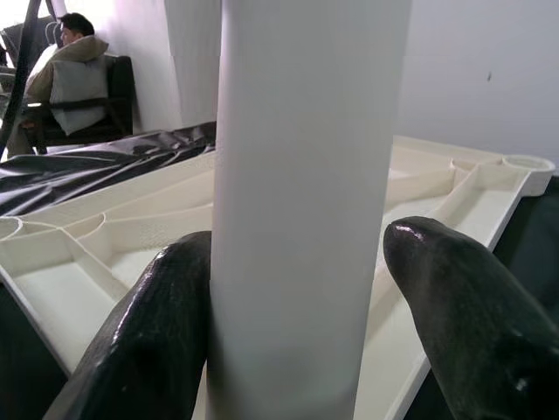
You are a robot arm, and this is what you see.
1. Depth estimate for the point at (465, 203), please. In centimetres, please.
Roughly 35.7 centimetres
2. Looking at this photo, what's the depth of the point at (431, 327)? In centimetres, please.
Roughly 7.2 centimetres
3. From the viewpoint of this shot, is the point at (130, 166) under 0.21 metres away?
No
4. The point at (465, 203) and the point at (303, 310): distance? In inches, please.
Roughly 13.6 inches
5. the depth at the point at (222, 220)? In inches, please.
Roughly 2.8 inches
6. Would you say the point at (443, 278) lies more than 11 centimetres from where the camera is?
No
